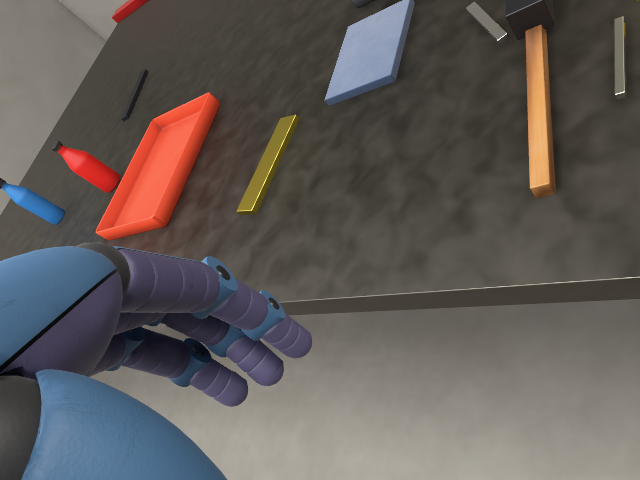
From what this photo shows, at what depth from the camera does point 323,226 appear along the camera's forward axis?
0.90 meters

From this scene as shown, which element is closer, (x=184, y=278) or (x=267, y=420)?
(x=184, y=278)

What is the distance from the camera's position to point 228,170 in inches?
48.10

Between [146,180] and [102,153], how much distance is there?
0.51 m

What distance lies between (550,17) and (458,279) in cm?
41.6

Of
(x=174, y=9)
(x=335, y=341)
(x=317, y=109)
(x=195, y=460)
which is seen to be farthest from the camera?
(x=174, y=9)

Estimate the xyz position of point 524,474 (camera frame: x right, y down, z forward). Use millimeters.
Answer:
(536, 615, 1404)

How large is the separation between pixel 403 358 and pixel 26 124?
3534 mm

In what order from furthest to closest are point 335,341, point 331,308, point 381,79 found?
point 335,341 > point 381,79 > point 331,308

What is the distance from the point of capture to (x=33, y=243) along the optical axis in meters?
1.85

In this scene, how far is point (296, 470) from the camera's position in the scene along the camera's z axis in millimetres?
1861

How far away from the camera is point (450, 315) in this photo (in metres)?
1.79

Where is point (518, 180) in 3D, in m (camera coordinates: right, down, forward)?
(0.259, -0.077, 0.697)

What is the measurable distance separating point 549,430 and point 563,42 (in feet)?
3.46

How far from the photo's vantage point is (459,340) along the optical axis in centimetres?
172.3

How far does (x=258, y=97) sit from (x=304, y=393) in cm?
116.5

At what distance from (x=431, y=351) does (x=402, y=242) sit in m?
1.09

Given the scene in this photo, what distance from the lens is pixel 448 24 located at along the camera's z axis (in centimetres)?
97.4

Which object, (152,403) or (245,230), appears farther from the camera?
(152,403)

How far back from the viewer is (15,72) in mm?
3988

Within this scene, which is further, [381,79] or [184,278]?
[381,79]

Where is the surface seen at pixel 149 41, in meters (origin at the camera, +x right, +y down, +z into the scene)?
(-0.727, -0.846, 2.283)

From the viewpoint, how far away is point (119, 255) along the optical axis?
13.5 centimetres
